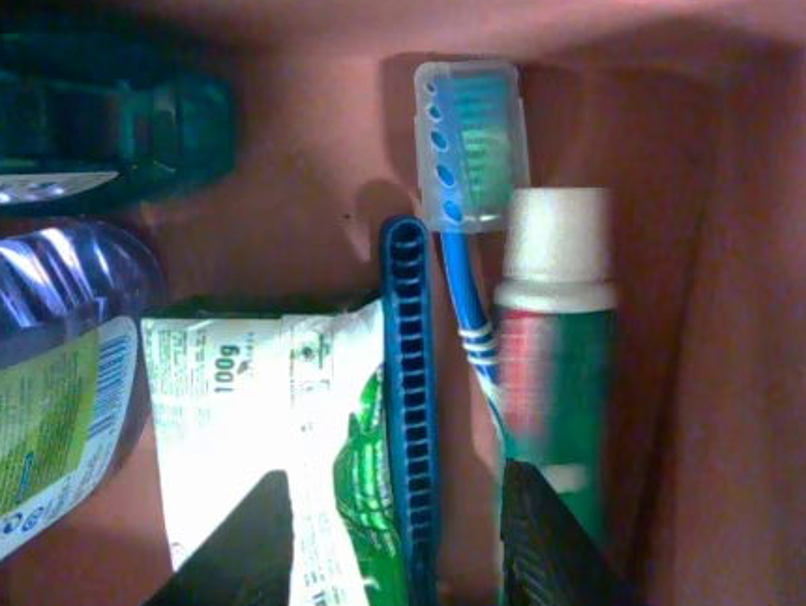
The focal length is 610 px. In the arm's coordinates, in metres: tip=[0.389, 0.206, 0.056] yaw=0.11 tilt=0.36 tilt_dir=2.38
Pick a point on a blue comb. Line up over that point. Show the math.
Blue comb: pixel (409, 378)
Spot straight below the gripper: (424, 395)
Error right in the image ≈ -0.005 m
Error up in the image ≈ 0.005 m
Image right, in the arm's axes = (cos(yaw), sin(yaw)) = (cos(0.11), sin(0.11)) = (0.994, 0.110)
Image up, in the arm's axes = (-sin(yaw), cos(yaw)) = (-0.110, 0.994)
Move = error right * image right + error up * image up = -0.005 * (0.994, 0.110) + 0.005 * (-0.110, 0.994) = (-0.006, 0.004) m
New position = tip + move = (0.389, 0.206) + (-0.006, 0.004) = (0.383, 0.210) m
Length of the move = sqrt((-0.006)^2 + 0.004^2) = 0.007 m
Lined up before moving (within 0.02 m)? 0.007 < 0.02, so yes
